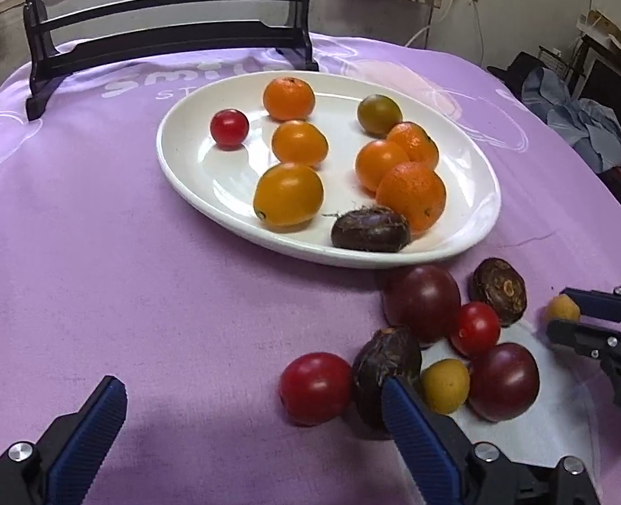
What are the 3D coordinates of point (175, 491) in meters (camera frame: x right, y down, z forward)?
(-0.051, 0.095, 0.106)

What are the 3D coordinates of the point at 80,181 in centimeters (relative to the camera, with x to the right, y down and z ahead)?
(-16.6, -5.7, 21.2)

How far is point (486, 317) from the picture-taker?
0.165 meters

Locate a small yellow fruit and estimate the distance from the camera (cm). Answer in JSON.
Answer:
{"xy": [445, 385], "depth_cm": 14.1}

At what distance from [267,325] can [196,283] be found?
4.5 centimetres

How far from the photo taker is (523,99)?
3.091 feet

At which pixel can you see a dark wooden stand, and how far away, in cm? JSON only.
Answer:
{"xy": [168, 29], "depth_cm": 35.3}

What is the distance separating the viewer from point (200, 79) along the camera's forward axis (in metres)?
0.343

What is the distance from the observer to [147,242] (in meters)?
0.186

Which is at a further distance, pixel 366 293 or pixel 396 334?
pixel 366 293

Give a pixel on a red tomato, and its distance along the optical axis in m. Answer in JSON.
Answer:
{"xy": [315, 388], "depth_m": 0.126}

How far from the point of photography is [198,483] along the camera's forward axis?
111 mm

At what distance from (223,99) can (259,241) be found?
0.184 m

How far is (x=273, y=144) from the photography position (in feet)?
0.764

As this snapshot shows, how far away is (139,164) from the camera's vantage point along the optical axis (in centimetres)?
23.3

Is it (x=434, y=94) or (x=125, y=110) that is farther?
(x=434, y=94)

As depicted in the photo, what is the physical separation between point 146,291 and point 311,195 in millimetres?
103

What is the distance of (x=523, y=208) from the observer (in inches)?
11.50

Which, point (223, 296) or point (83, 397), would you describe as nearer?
point (83, 397)

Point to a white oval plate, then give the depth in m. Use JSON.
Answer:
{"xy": [202, 182], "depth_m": 0.220}

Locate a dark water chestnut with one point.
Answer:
(385, 362)

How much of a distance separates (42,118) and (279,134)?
286mm
